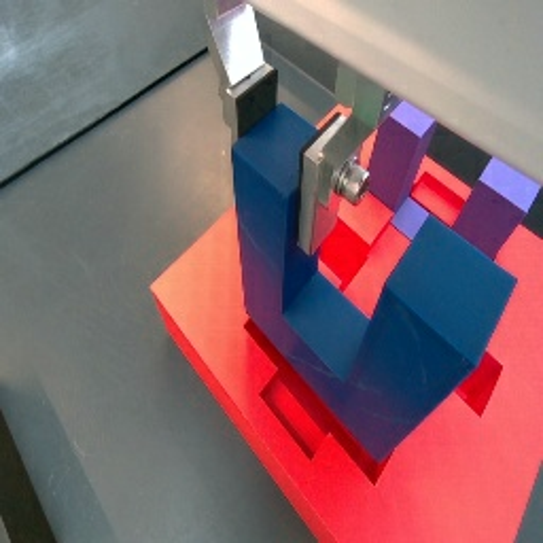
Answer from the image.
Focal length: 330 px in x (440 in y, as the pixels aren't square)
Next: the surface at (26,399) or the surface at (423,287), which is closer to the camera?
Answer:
The surface at (423,287).
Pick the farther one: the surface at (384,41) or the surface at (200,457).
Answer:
The surface at (200,457).
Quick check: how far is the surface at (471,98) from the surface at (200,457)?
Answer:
228 millimeters.
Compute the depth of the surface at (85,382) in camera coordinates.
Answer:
255 millimeters.
